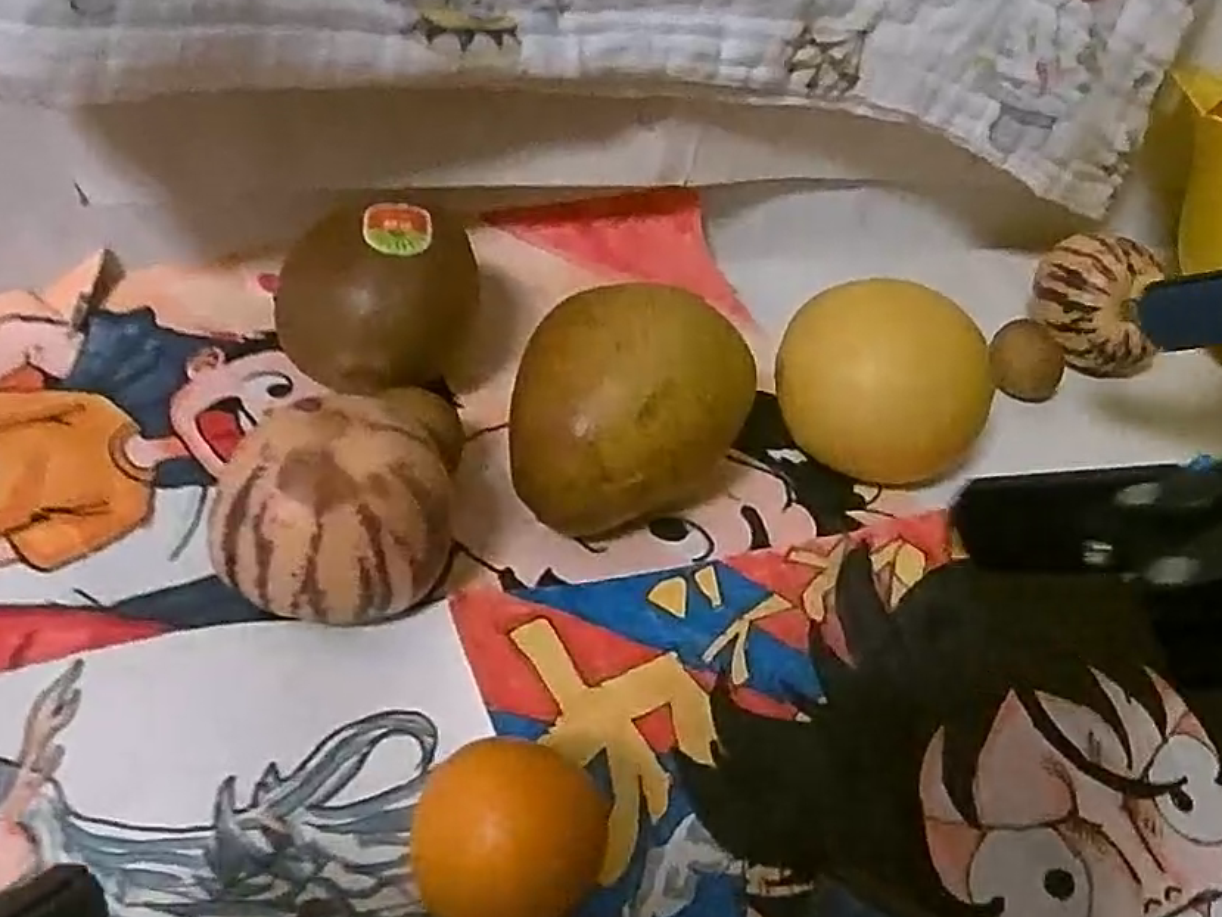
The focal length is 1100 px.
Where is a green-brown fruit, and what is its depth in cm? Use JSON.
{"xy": [631, 431], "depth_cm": 23.8}
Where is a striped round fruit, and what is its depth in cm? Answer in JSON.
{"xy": [332, 512], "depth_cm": 21.6}
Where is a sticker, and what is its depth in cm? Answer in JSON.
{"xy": [397, 230], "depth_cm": 27.6}
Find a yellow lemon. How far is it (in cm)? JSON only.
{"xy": [882, 382], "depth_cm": 26.0}
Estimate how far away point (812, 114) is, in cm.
33.4
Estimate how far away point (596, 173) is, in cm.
32.7
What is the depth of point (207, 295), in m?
0.329
